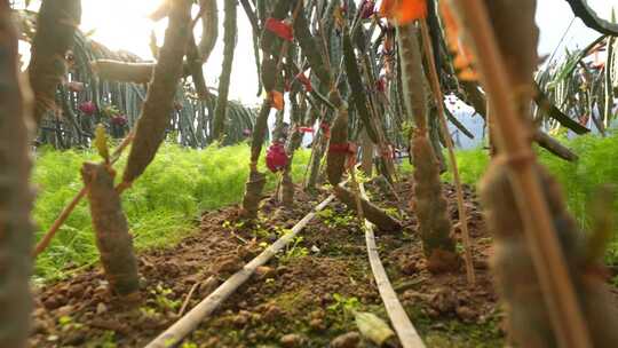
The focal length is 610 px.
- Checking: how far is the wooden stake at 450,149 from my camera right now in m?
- 1.35m
